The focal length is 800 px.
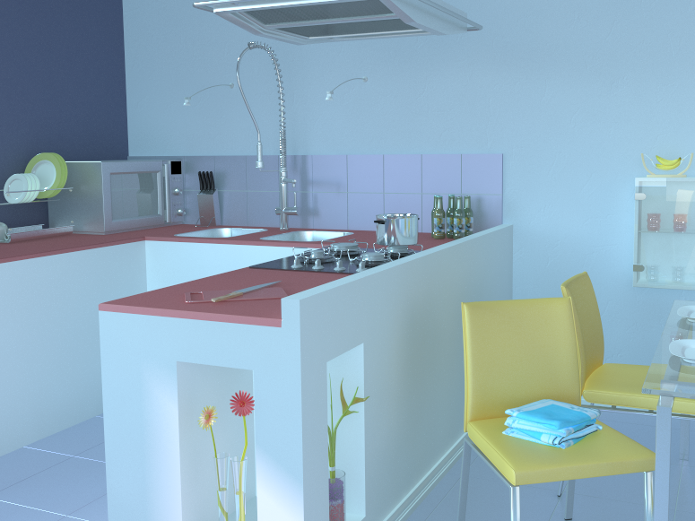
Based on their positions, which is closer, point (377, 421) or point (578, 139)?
point (377, 421)

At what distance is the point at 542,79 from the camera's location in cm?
345

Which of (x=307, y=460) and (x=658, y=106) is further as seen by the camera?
(x=658, y=106)

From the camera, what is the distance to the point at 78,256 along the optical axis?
11.1 ft

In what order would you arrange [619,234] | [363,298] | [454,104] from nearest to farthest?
[363,298] < [619,234] < [454,104]

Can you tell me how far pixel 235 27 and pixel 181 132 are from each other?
644mm

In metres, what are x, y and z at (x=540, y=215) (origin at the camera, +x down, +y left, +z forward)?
(-0.20, -0.87, 3.53)

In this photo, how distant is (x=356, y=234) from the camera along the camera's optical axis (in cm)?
373

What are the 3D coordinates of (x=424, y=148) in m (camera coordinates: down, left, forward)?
(-0.53, -0.36, 3.73)

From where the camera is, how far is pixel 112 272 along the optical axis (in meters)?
3.58

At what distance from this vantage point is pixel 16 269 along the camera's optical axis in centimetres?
311

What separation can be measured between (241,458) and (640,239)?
6.45 feet

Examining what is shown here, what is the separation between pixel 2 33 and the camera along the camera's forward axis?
3707mm

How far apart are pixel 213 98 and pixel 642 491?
9.27ft

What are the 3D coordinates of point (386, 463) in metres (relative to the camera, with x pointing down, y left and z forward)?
(0.60, -0.12, 2.36)

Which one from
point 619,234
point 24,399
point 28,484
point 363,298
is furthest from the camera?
point 619,234

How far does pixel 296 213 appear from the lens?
3.91 m

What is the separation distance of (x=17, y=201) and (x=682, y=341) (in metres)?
2.86

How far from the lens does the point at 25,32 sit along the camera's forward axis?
382cm

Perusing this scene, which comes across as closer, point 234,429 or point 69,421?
point 234,429

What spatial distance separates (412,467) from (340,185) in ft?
5.70

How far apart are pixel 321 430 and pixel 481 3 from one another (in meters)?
2.31

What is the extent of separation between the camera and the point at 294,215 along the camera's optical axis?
407 cm
